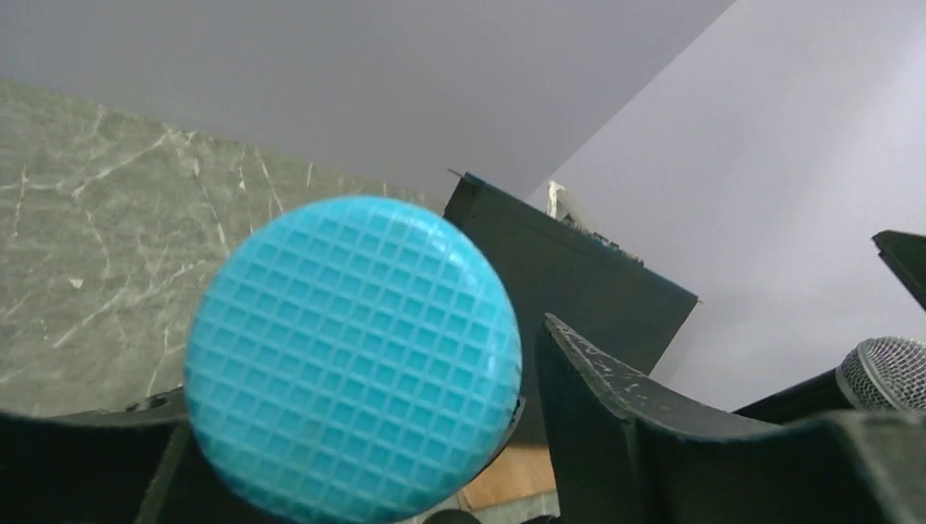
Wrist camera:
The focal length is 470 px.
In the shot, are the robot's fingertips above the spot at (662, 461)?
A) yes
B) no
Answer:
A) yes
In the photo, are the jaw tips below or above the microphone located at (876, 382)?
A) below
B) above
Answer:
B) above
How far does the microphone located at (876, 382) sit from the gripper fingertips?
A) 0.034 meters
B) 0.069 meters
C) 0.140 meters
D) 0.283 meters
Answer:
D) 0.283 meters
